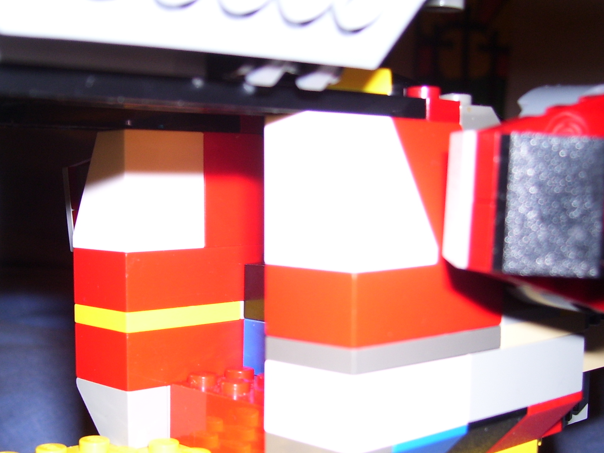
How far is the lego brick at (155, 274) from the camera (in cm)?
17.1
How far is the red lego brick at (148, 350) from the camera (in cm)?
17.0
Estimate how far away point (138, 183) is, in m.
0.156
